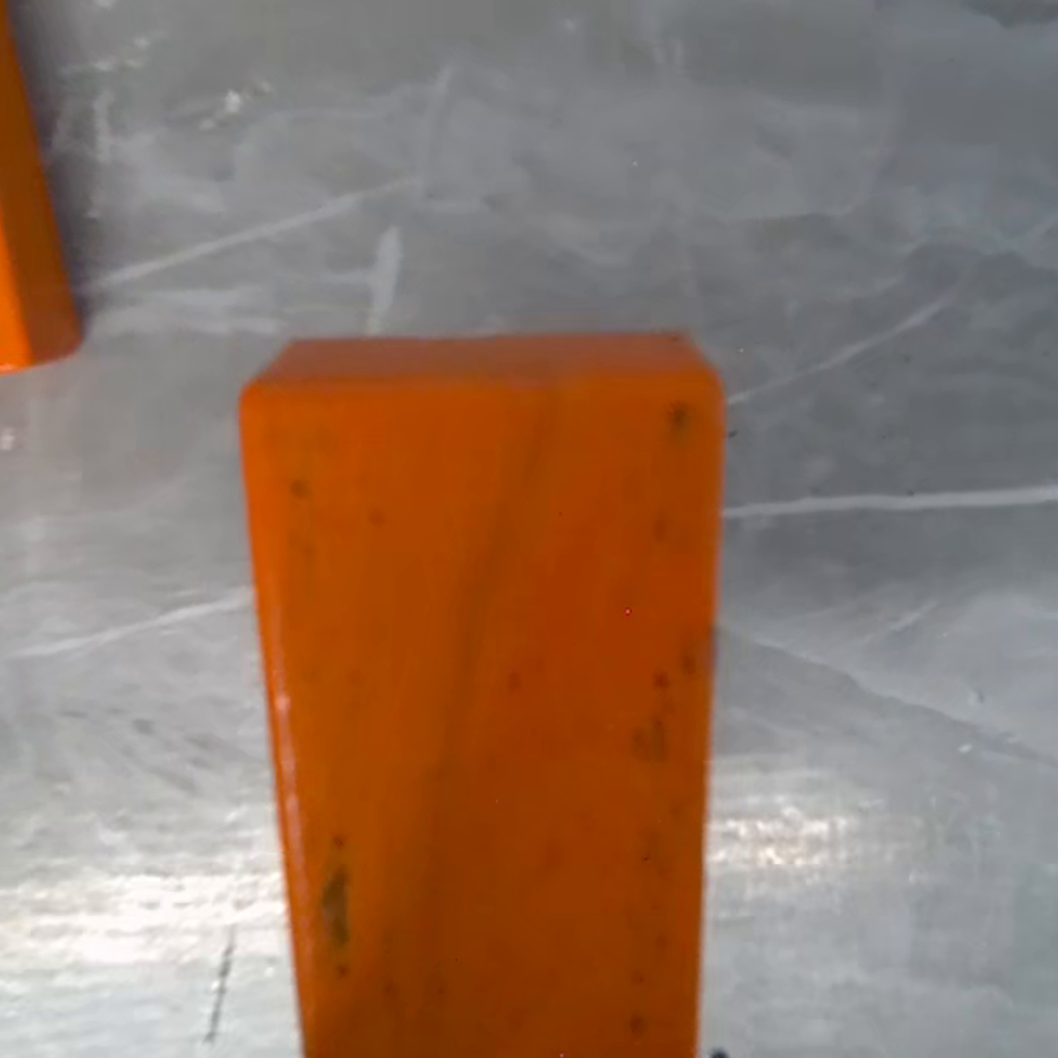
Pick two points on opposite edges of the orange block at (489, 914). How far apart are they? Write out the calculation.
Physical size ≈ 2.8 cm
Edges: (290, 916), (699, 913)
Size in the image = sqrt((699 - 290)^2 + (916 - 913)^2) = 409 px
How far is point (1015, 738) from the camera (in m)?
0.14
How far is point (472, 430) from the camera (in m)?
0.07
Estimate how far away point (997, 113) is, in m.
0.12
